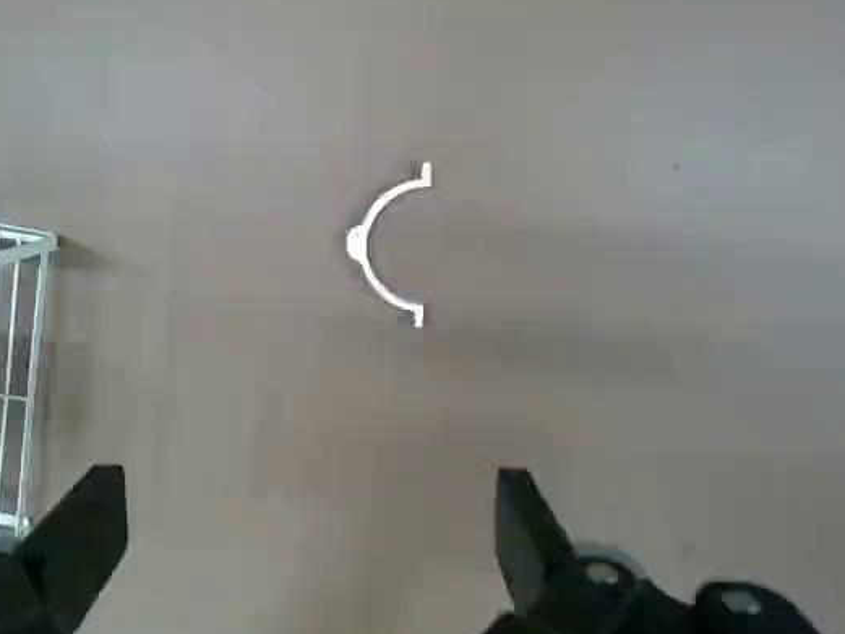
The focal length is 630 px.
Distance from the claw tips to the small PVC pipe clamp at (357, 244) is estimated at 17.3 in.
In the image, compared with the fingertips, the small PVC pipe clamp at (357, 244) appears higher.
